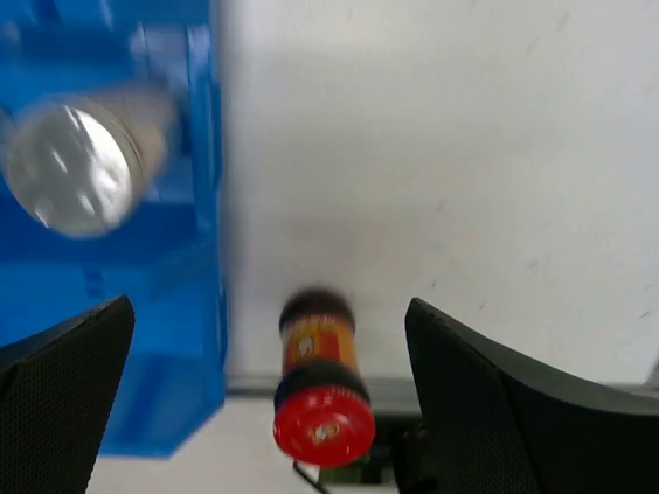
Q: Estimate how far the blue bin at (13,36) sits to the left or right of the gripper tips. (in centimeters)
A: It's 18.2 centimeters left.
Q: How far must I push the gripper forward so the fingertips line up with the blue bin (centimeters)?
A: 22.9 centimeters forward.
